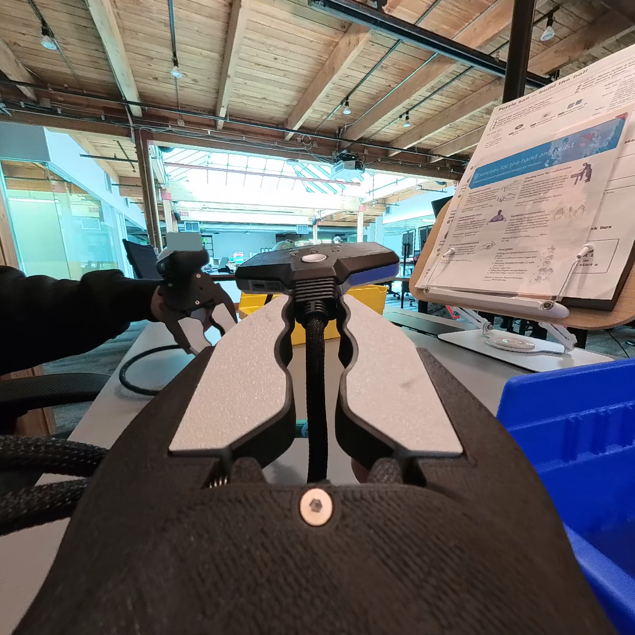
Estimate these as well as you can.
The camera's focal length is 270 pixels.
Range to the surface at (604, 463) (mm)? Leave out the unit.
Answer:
160
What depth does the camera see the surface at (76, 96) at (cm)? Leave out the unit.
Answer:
399.7
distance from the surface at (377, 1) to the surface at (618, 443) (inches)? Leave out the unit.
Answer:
149.9
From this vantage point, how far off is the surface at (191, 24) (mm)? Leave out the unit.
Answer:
3008
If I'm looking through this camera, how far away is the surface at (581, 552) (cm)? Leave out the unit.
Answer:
10.8
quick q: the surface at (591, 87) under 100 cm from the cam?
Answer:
yes
